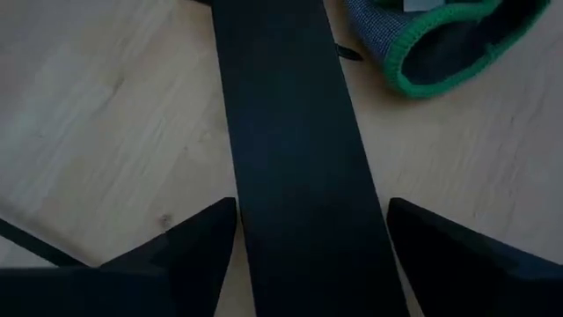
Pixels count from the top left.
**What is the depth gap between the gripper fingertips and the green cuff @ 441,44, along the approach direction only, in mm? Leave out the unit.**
32

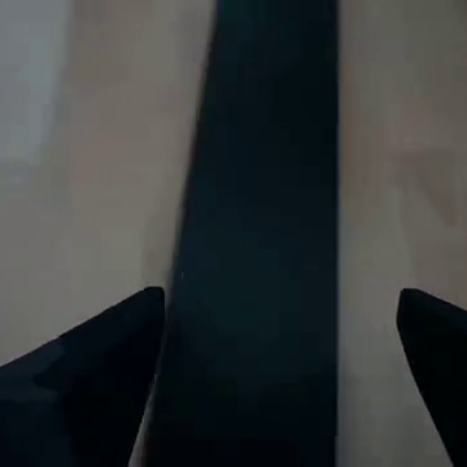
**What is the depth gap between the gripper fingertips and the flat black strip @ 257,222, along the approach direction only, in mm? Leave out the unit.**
39

